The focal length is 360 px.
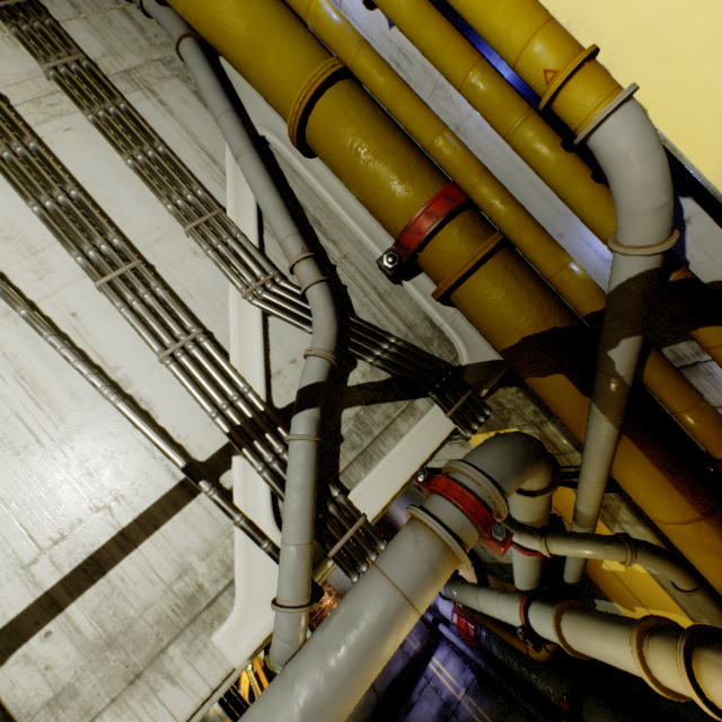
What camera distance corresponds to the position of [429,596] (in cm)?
267

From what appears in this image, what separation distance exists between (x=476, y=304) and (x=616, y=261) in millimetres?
1330

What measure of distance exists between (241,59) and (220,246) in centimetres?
183

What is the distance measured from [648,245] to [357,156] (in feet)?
8.26

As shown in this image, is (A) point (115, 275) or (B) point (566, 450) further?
(B) point (566, 450)

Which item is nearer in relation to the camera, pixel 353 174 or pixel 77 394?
pixel 77 394

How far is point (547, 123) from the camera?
2.47 meters

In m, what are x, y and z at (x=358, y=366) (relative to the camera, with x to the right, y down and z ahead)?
(-0.03, 0.05, 3.63)

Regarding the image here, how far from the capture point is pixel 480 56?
97.9 inches

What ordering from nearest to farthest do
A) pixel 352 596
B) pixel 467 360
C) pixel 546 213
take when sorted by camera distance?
pixel 352 596 → pixel 546 213 → pixel 467 360

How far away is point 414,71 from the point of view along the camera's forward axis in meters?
3.19

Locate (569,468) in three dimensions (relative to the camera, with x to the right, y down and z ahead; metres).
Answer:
(2.52, 1.31, 4.38)

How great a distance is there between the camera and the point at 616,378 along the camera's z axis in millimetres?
2641

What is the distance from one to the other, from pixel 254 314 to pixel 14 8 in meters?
3.98

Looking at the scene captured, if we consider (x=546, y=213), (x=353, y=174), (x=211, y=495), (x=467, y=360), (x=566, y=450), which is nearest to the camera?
(x=211, y=495)

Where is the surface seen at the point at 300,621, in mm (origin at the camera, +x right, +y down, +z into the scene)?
(-431, 1858, 2580)

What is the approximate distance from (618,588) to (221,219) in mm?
7215

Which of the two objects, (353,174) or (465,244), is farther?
(353,174)

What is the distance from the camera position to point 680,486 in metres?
3.18

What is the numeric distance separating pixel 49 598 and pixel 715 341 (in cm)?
493

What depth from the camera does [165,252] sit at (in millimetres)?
3461

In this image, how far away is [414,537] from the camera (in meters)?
2.82

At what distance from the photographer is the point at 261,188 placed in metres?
3.50
